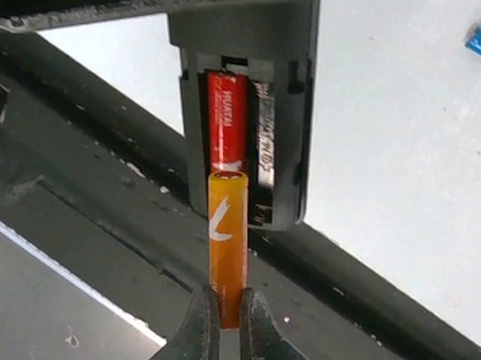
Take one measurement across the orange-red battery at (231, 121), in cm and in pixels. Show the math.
Physical span ~ 1.0 cm
Opposite edges: (208, 121), (245, 121)
Span in the image = 245 - 208 = 37 px
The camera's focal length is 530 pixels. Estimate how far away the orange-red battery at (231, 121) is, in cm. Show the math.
Distance = focal length * physical span / span in the image = 530 * 1.0 / 37 = 14.3 cm
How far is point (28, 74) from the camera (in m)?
0.375
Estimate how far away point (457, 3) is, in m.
0.266
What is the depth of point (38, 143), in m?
0.387
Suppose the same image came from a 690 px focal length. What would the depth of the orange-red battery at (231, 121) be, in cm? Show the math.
Distance = focal length * physical span / span in the image = 690 * 1.0 / 37 = 18.6 cm
